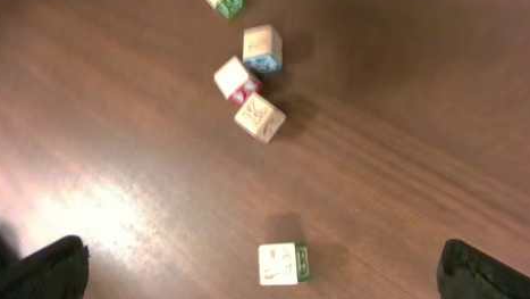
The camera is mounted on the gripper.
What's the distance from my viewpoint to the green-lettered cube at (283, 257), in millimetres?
284
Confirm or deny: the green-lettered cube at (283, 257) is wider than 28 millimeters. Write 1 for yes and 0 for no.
1
